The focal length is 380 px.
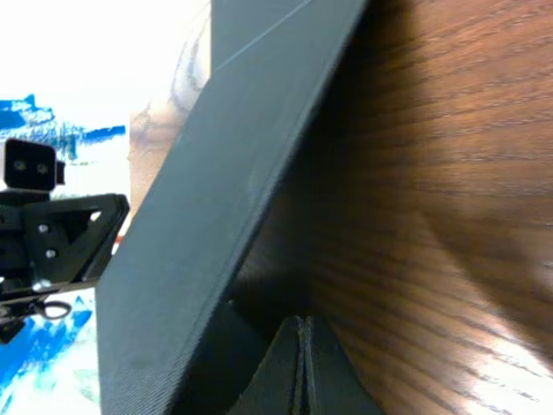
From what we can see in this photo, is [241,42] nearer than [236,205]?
No

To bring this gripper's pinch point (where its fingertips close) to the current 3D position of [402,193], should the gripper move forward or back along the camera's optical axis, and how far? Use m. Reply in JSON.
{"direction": "forward", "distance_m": 0.021}

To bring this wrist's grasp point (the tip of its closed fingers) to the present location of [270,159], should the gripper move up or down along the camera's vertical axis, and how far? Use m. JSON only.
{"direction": "up", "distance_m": 0.048}

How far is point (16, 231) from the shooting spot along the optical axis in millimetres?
293

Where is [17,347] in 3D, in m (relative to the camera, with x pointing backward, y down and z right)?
(-1.035, 0.374, -0.688)

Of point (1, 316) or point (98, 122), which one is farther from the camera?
point (98, 122)

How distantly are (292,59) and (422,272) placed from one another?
9.2 cm

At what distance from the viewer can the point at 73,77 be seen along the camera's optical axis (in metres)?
1.000

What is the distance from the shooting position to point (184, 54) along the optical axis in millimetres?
379

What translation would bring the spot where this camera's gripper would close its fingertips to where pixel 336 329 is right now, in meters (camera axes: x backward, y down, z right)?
(-0.056, 0.015, 0.019)

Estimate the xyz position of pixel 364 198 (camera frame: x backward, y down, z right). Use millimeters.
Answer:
(-133, -3, 32)

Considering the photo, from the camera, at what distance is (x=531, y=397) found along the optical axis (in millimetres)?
81

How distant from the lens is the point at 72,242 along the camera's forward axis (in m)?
0.305

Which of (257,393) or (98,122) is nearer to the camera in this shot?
(257,393)

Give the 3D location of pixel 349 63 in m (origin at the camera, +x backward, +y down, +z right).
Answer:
(-0.139, -0.054, 0.028)

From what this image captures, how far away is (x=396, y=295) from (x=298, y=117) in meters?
0.065

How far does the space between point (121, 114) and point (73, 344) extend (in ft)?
2.184

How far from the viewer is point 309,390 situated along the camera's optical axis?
6.3 cm

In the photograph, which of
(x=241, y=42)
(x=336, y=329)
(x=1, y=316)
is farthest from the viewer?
(x=1, y=316)

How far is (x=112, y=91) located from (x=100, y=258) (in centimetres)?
89.1

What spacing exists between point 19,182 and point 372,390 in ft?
1.054

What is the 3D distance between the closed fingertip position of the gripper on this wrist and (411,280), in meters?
0.042

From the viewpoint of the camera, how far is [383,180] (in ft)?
0.407

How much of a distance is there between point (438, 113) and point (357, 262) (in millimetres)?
60

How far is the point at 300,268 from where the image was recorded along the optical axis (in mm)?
177

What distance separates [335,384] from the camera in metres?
0.063

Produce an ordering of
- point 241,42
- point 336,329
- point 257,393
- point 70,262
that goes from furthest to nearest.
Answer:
1. point 70,262
2. point 241,42
3. point 336,329
4. point 257,393
